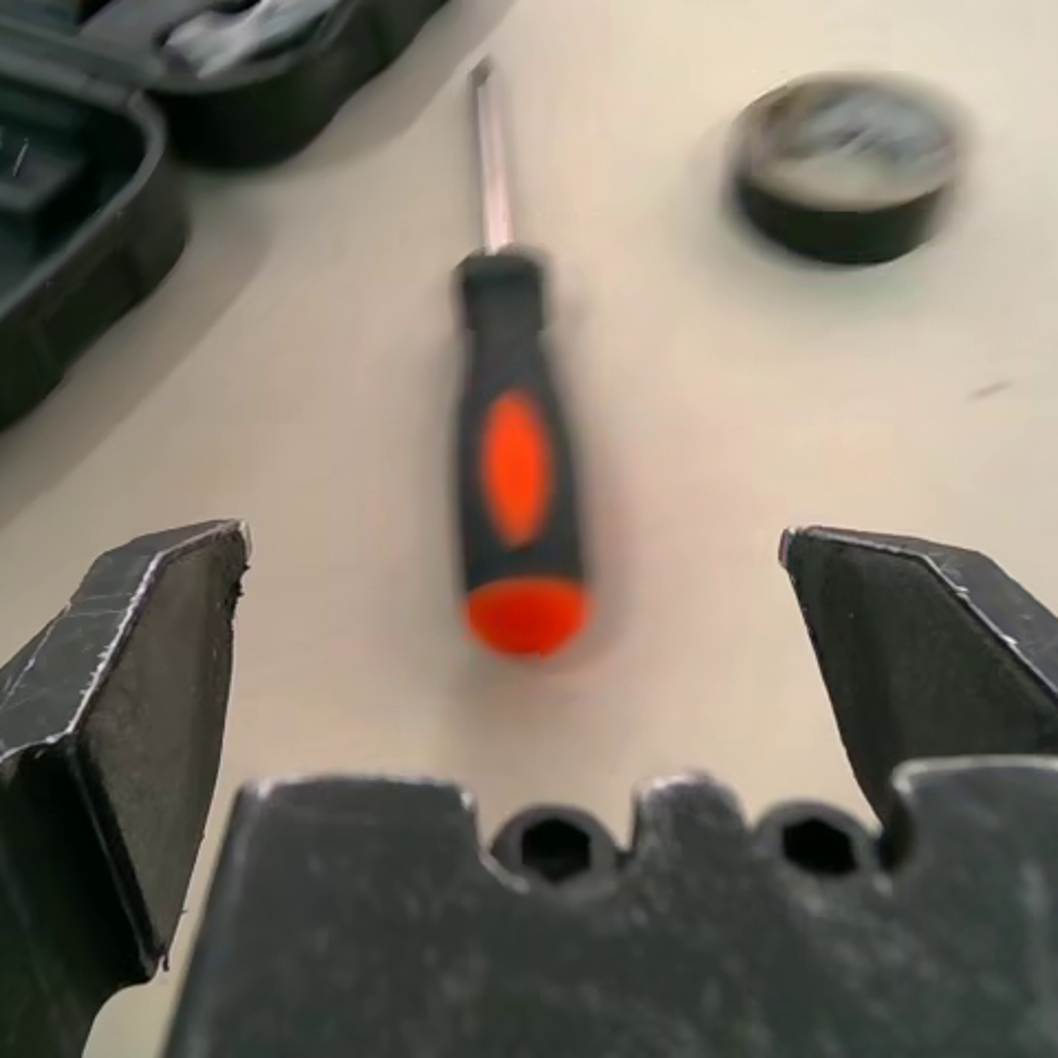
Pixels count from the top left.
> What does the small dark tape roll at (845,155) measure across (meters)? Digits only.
0.051
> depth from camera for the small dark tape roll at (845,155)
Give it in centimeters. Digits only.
21.6
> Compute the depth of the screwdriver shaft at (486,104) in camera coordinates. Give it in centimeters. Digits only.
24.9
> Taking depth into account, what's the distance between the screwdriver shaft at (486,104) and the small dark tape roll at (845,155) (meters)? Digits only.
0.098
